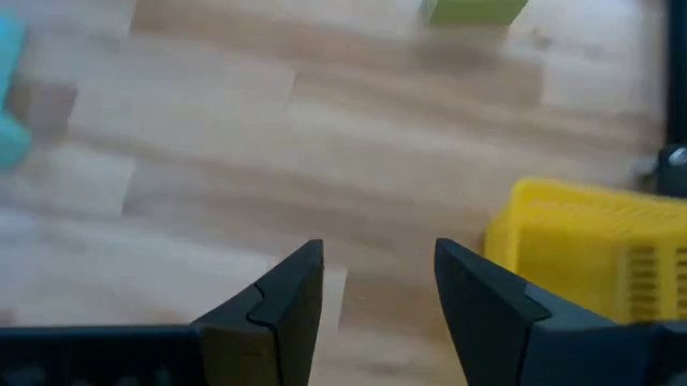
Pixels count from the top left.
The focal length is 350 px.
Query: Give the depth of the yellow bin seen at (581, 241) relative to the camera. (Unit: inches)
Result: 8.8
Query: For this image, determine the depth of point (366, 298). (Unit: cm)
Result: 21.6
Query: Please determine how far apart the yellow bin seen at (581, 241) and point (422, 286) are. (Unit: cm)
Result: 10.8
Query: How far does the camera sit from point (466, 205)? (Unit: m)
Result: 0.228
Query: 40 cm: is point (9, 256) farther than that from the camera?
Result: No.
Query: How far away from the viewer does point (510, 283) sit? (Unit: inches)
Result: 2.9
